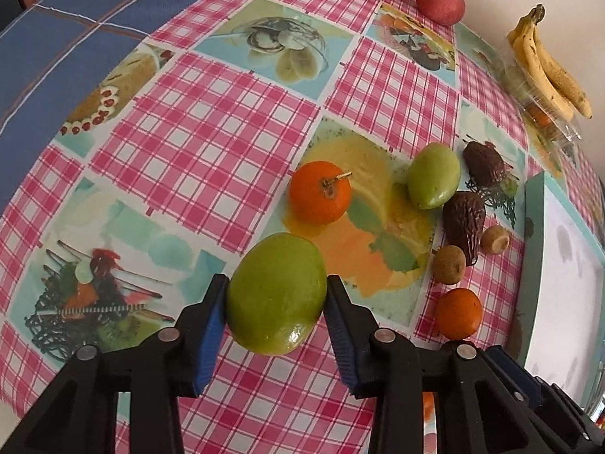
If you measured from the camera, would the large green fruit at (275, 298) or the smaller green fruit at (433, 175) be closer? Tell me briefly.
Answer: The large green fruit is closer to the camera.
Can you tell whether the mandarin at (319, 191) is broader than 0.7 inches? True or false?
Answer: true
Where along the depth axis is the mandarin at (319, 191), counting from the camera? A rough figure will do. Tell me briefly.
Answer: I'd say 6 inches.
